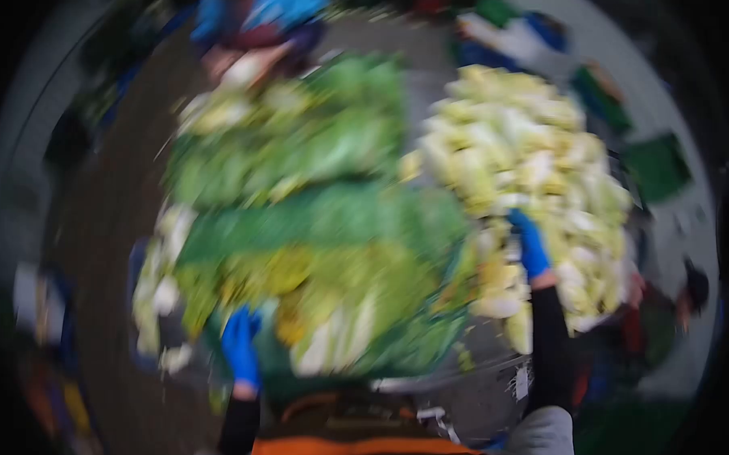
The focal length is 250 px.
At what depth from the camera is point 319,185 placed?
580mm

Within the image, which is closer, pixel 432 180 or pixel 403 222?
pixel 403 222

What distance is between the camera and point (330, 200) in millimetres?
552

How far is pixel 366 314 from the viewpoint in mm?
470

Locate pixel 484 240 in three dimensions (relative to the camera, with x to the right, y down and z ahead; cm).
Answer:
(35.2, 3.8, 66.4)

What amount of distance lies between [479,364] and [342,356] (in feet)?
1.532

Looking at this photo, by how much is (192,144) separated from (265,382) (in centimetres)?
73.3

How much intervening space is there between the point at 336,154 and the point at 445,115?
40.9cm

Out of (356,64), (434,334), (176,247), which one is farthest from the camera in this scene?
(356,64)

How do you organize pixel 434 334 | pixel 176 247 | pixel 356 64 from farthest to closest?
pixel 356 64 → pixel 176 247 → pixel 434 334

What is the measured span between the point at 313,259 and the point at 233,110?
0.601 metres

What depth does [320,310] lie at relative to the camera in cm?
51.8

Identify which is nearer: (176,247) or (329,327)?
(329,327)

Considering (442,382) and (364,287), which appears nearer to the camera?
(364,287)

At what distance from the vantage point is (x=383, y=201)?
559 millimetres

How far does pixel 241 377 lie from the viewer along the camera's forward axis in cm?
32.9

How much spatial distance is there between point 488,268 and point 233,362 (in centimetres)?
65.5

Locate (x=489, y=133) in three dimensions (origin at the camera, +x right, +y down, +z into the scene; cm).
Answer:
(38.9, -29.0, 65.8)

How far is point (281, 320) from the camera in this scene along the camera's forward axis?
51.2 cm

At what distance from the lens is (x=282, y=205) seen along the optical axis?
0.543 metres

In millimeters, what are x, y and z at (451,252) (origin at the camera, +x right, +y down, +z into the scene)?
(195, 55, 531)

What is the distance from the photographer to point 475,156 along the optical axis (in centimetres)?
67.2

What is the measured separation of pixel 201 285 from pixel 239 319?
185 mm
